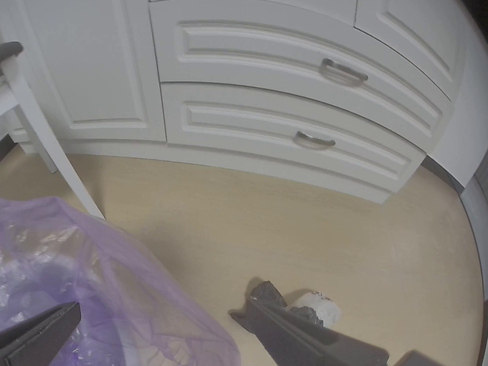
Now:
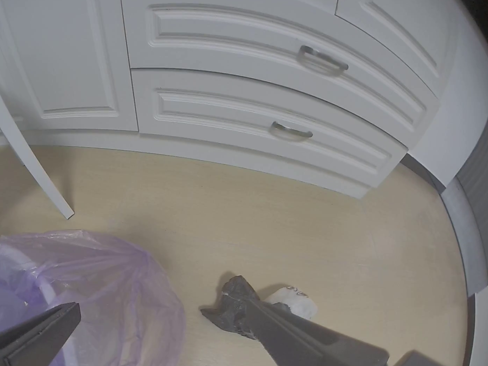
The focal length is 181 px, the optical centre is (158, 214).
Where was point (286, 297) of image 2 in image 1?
[312, 301]
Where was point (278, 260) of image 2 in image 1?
[303, 266]
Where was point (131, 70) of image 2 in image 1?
[161, 84]
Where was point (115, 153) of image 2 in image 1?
[143, 162]
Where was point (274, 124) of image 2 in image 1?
[298, 133]
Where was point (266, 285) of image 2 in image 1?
[292, 290]
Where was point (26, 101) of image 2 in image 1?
[55, 112]
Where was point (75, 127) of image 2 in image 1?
[104, 137]
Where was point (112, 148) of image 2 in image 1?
[139, 157]
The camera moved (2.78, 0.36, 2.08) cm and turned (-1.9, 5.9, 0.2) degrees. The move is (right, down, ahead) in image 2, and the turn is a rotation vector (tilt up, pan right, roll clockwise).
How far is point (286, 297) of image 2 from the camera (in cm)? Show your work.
Match in image 1: (312, 301)
Lens distortion: too large to triangulate
Estimated depth ≈ 26.6 cm
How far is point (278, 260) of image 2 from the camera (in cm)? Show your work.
Match in image 1: (303, 266)
Lens distortion: too large to triangulate
Estimated depth ≈ 36.1 cm
